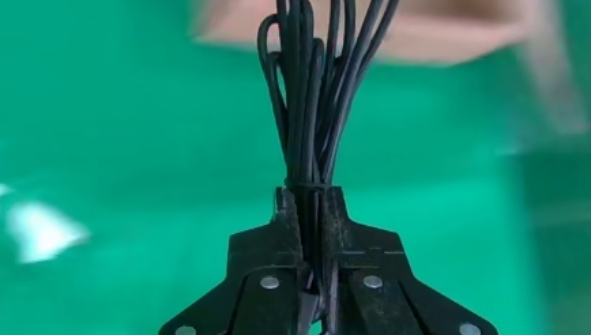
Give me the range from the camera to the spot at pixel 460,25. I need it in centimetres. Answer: 33.9
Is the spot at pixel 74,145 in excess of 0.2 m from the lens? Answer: Yes.
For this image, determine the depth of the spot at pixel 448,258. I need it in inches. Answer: 13.4
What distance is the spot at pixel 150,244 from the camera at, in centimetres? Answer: 24.8
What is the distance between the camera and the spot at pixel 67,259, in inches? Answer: 9.1
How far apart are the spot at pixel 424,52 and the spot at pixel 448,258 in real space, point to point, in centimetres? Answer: 12.0
